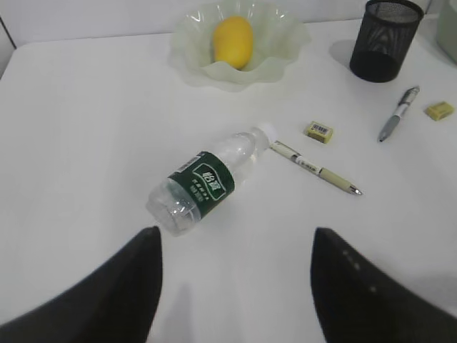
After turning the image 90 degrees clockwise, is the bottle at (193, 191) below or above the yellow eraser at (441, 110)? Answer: Above.
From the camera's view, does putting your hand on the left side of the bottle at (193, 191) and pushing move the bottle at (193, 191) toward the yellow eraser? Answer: Yes.
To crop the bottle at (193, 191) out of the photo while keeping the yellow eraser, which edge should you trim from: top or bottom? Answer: Bottom.
